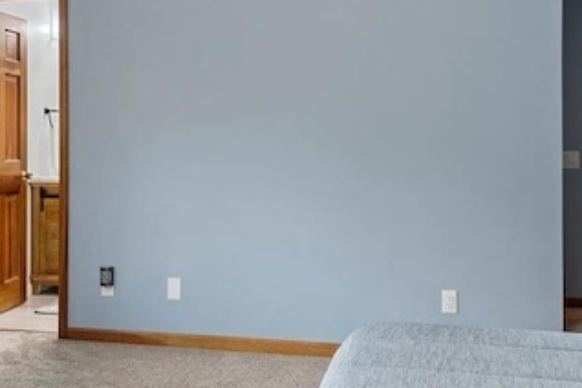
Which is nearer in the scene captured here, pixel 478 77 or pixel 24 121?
pixel 478 77

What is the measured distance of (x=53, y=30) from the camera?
6144 mm

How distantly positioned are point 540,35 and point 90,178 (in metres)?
2.56

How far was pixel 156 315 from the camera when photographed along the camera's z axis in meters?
4.42

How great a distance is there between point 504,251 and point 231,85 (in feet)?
5.53

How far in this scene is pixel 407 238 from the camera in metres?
4.17

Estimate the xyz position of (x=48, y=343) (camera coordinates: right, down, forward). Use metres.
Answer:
(-1.37, 0.84, 4.42)

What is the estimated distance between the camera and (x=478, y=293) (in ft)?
13.6

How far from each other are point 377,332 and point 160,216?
7.84ft

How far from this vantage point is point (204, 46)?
4295 mm

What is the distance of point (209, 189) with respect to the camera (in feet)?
14.2

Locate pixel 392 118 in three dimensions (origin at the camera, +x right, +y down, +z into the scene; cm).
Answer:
(53, -40, 414)

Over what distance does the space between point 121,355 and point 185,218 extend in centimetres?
81

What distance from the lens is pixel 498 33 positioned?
4019 mm

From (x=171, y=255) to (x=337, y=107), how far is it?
124cm

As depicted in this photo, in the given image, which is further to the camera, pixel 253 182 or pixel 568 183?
pixel 568 183

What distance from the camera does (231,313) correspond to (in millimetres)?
4355

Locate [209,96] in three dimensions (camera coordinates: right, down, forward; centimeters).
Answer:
(-45, -55, 431)

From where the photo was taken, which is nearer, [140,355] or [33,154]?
[140,355]

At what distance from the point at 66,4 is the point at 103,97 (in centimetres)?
59

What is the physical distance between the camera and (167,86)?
435 centimetres
